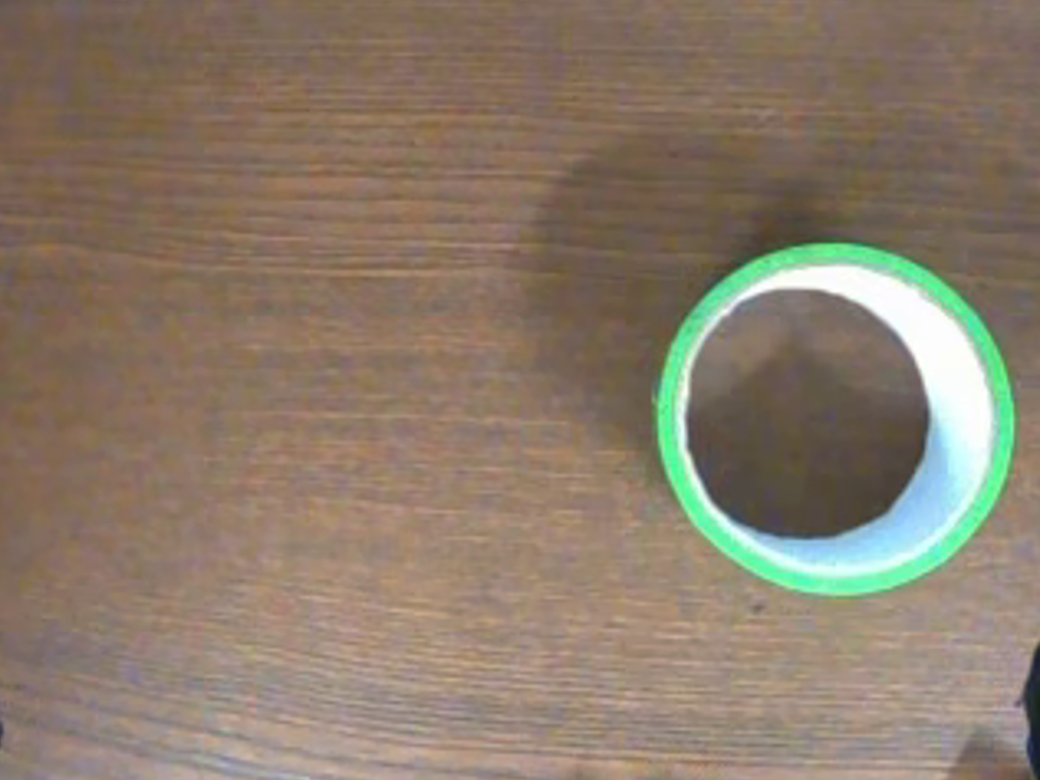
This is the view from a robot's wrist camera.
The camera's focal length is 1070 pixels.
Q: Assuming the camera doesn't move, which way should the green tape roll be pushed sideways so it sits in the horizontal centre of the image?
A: left
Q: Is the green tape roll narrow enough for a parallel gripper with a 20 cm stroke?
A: yes
